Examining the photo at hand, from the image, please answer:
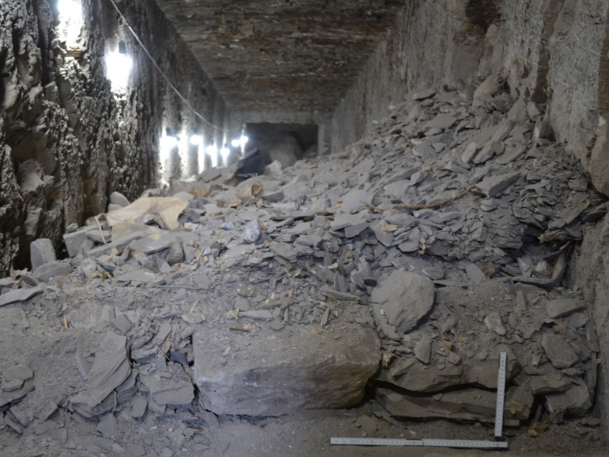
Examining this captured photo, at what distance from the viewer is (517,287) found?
12.1ft

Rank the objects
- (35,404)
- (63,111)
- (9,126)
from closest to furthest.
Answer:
1. (35,404)
2. (9,126)
3. (63,111)

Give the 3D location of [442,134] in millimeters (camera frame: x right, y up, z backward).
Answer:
(1252, 852, -4925)

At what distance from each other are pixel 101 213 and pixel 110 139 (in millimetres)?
943

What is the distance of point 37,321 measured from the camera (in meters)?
3.33

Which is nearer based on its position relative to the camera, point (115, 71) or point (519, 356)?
point (519, 356)

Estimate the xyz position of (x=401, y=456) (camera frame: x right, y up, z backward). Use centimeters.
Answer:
(54, -128, -303)

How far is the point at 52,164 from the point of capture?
436 cm

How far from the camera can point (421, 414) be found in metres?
3.27

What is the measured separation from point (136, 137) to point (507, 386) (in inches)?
209

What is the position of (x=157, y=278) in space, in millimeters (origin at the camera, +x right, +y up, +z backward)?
(-1039, -355, -3694)

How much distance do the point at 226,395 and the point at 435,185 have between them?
2277 mm

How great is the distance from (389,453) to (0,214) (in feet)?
9.85

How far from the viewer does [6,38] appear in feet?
12.0

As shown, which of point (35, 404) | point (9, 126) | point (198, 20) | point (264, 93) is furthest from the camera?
point (264, 93)

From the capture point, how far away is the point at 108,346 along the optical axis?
3.17m

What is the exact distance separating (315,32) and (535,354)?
20.3 ft

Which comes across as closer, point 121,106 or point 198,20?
point 121,106

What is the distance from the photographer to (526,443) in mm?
3222

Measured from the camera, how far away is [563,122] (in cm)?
380

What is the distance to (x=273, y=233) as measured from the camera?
399cm

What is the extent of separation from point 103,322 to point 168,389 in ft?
2.04

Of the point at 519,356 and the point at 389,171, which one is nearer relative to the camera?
the point at 519,356
